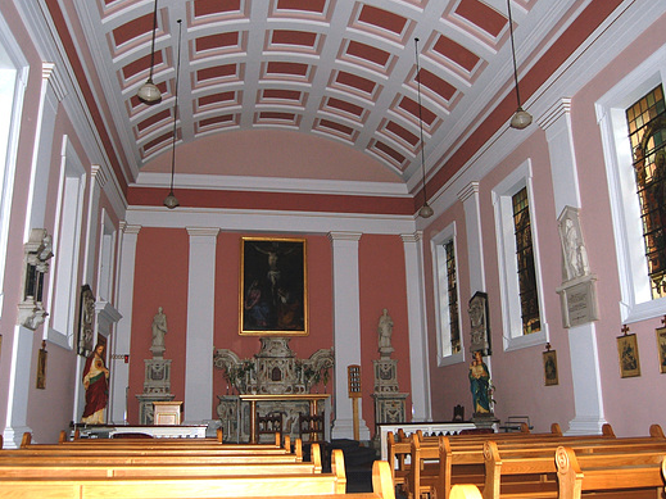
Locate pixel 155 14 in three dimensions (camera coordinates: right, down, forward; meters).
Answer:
(-2.66, -3.53, 9.41)

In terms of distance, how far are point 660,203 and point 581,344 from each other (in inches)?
83.7

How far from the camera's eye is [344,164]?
51.8ft

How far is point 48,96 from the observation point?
794 centimetres

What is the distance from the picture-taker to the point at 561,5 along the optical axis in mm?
8697

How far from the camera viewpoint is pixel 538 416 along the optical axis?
31.3 feet

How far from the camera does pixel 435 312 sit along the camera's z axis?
14.1 m

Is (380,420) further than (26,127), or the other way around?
(380,420)

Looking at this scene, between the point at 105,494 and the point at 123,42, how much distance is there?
30.4 ft

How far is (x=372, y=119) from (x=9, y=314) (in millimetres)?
9435

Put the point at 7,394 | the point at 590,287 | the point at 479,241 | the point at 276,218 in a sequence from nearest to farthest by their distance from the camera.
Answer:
the point at 7,394
the point at 590,287
the point at 479,241
the point at 276,218

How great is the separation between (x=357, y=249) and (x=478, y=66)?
5670 mm

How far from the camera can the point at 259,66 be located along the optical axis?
12803mm

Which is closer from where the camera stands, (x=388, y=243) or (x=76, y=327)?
(x=76, y=327)

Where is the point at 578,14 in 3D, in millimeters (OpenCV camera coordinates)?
(3294, -3158, 8536)

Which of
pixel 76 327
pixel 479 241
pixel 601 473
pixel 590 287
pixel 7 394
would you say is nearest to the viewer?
pixel 601 473

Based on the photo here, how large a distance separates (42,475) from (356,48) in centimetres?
1044

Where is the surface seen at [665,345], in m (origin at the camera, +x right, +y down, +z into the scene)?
(3.58, 1.04, 6.85)

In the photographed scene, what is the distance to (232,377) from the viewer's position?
45.5 feet

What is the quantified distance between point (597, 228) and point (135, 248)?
32.7 feet

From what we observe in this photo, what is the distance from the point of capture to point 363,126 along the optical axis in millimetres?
14676

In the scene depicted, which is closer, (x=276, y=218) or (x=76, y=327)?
(x=76, y=327)

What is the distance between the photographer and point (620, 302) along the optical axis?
766cm
